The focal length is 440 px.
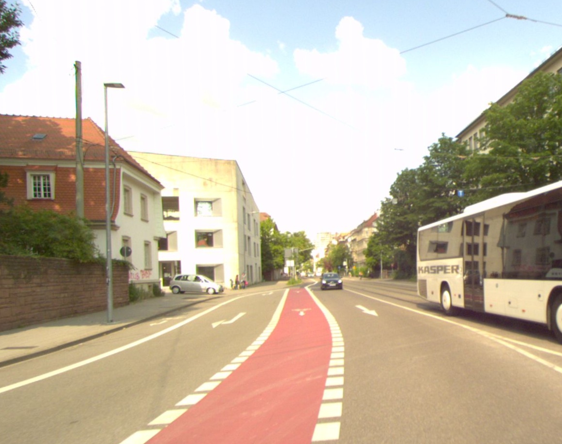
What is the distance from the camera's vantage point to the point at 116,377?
911cm

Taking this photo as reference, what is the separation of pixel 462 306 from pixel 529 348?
4.11m

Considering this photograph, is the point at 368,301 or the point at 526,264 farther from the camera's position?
the point at 368,301

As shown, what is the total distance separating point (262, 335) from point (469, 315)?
6.48 meters

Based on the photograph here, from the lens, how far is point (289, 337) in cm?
1214

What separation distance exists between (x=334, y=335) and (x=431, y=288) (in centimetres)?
449

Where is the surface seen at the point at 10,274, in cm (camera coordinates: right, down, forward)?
(-799, 182, 1704)

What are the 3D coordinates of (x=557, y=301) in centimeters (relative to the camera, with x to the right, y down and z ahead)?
(513, 143, 713)

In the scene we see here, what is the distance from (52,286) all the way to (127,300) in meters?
7.57

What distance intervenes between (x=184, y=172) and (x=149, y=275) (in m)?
19.7

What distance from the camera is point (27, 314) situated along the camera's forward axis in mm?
17862

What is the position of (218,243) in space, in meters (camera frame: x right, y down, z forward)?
(-5.73, 2.50, 50.82)

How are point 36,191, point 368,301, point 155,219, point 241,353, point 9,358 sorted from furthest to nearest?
point 155,219
point 36,191
point 368,301
point 9,358
point 241,353

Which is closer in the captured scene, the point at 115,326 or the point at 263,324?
the point at 263,324

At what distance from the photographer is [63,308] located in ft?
66.1

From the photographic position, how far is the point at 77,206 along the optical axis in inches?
991

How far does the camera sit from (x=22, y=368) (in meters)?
11.3

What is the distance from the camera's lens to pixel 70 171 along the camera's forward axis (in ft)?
93.6

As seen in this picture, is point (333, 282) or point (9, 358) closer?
point (9, 358)

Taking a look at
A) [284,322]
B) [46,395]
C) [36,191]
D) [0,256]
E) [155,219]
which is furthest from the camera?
[155,219]

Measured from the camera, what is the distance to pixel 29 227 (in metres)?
21.0

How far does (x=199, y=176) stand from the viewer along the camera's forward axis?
168 feet

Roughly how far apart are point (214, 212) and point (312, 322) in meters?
37.1
